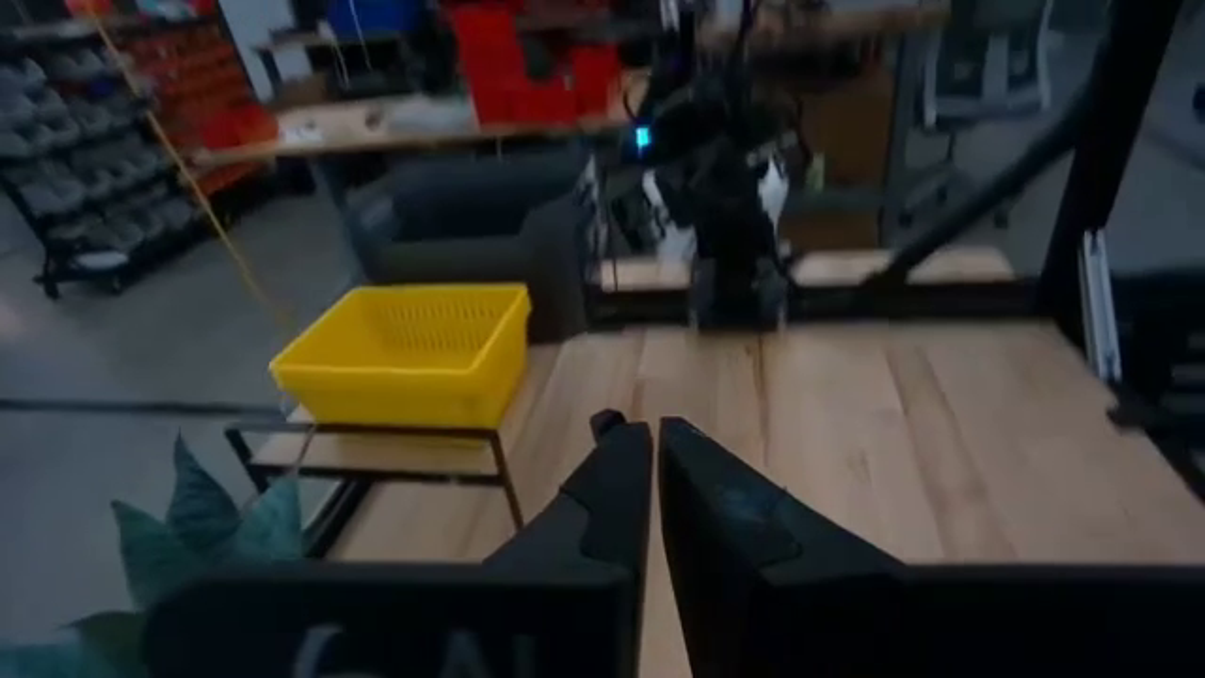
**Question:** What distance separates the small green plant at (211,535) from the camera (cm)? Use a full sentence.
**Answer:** The small green plant at (211,535) appears at a camera distance of 34.0 cm.

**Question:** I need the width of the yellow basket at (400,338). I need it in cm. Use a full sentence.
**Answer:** The width of the yellow basket at (400,338) is 16.8 cm.

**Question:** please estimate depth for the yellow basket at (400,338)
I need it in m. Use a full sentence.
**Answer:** The camera is separated from the yellow basket at (400,338) by 0.505 m.

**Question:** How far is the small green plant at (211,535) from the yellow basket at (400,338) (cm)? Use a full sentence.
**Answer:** From the small green plant at (211,535) to the yellow basket at (400,338) it is 20.7 cm.

